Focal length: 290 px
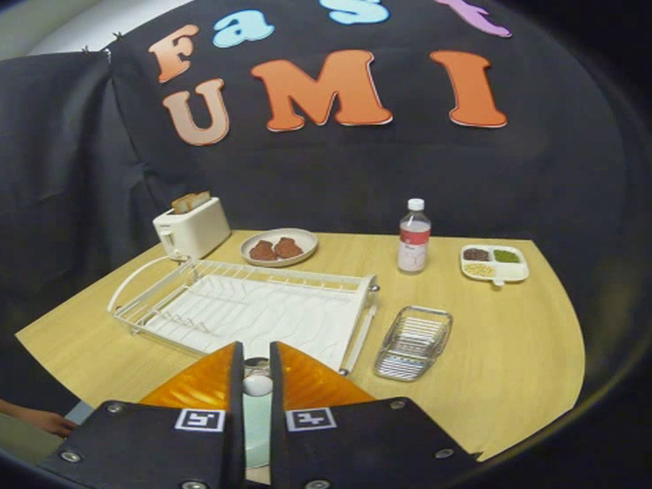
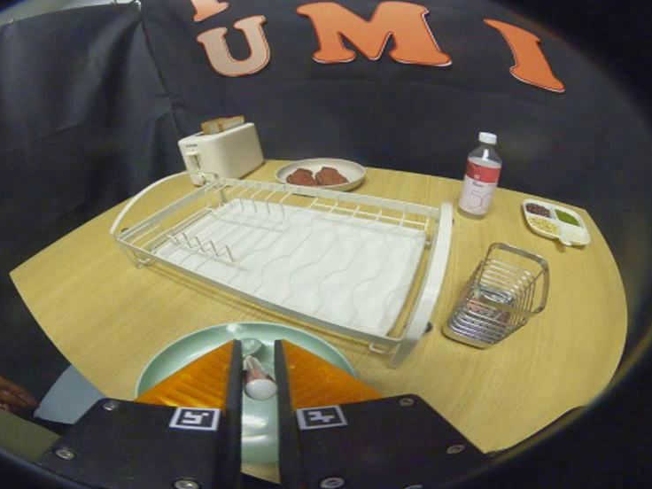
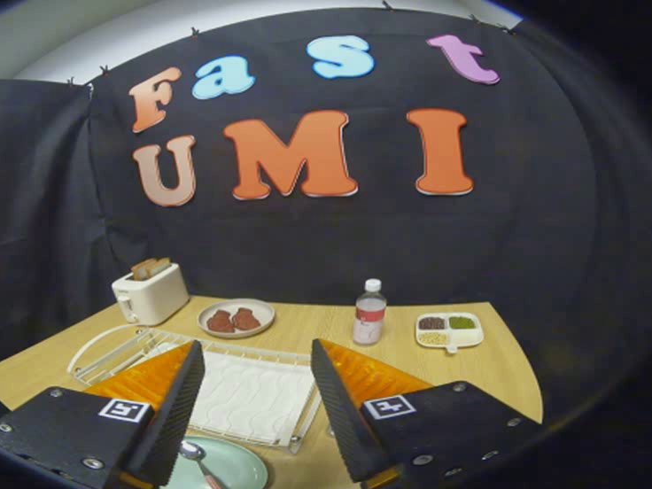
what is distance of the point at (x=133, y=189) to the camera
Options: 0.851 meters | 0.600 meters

0.851 meters

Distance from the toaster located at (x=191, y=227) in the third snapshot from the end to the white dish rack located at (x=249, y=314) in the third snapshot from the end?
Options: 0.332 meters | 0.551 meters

0.332 meters

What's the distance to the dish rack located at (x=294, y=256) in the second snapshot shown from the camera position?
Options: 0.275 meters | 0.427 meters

0.427 meters

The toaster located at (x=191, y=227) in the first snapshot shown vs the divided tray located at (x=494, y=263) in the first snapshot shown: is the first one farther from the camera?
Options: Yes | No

Yes

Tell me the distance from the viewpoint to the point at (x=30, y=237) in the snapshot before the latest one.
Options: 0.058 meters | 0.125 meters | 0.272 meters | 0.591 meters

0.591 meters

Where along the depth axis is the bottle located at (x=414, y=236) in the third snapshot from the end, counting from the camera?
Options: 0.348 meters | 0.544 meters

0.544 meters

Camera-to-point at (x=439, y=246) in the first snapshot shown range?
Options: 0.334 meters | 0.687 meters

0.687 meters

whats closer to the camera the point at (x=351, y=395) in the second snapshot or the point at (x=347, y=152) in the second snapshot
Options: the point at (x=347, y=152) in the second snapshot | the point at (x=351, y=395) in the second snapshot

the point at (x=351, y=395) in the second snapshot

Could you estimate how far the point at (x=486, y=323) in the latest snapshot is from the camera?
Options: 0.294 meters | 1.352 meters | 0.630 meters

0.630 meters

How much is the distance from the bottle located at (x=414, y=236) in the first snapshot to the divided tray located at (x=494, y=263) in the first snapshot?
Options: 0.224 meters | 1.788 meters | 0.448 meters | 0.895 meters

0.224 meters

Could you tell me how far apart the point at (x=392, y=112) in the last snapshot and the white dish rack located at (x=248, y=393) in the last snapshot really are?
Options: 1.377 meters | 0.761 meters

0.761 meters

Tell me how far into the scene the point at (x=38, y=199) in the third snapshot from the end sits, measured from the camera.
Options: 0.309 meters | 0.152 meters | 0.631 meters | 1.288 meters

0.631 meters

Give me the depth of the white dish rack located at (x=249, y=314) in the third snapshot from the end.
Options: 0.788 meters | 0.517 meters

0.517 meters

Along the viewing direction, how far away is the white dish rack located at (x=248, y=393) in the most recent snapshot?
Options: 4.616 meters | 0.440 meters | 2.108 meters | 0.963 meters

0.440 meters

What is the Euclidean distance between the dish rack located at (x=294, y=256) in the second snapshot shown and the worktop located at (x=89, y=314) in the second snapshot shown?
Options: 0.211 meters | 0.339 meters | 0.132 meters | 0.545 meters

0.339 meters

